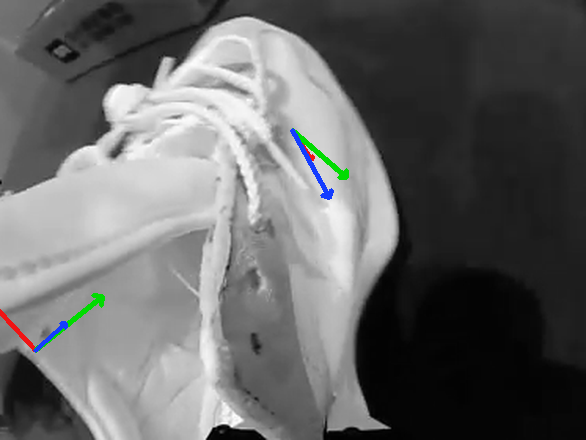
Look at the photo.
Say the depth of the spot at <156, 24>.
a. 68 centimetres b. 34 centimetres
b
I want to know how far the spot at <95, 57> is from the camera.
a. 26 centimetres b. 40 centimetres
b
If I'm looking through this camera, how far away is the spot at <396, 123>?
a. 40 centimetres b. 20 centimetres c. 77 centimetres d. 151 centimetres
b
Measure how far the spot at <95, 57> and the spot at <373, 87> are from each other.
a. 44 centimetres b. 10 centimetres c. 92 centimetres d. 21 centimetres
a
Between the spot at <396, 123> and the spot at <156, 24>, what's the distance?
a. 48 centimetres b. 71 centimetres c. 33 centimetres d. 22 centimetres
c
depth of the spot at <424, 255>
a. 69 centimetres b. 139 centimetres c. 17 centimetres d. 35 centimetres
c
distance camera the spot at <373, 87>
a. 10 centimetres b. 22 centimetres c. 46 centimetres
b
